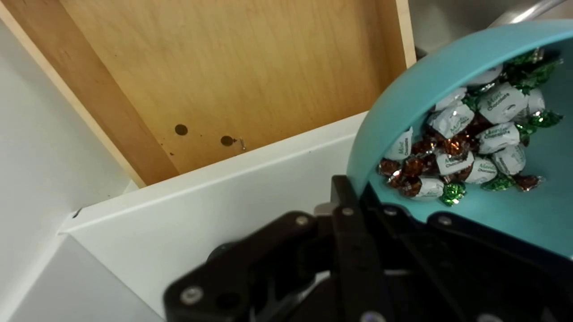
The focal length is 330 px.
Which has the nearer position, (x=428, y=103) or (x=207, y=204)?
(x=428, y=103)

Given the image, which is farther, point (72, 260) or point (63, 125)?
point (63, 125)

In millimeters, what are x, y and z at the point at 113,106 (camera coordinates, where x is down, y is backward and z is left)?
(-76, -441, 236)

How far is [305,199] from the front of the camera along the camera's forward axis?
15.14 inches

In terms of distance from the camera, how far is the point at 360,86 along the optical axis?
0.488m

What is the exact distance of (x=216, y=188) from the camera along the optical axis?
0.369 metres

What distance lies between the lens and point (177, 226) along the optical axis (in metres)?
0.397

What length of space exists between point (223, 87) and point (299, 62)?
11.6cm

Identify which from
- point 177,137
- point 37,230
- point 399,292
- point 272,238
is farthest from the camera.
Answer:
point 177,137

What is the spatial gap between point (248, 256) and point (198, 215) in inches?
12.08

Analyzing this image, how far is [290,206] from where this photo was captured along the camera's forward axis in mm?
390

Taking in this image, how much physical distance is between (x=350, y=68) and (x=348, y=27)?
56 mm

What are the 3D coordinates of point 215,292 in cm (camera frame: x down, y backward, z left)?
(3.4, -8.6, 1.9)

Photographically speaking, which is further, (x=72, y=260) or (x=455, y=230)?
(x=72, y=260)

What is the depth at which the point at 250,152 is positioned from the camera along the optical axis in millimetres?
384

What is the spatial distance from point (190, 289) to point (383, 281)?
5.0cm

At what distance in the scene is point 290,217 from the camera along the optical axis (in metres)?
0.121

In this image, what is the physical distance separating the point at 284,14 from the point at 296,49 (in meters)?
0.048

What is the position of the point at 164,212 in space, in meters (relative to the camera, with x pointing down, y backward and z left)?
(0.058, -0.384, 0.145)

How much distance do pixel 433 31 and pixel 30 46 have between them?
483mm

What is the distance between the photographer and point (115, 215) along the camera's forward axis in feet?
1.256

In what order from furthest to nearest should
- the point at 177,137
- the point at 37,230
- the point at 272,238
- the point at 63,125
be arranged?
the point at 177,137 → the point at 63,125 → the point at 37,230 → the point at 272,238

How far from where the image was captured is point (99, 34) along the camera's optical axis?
42.8cm
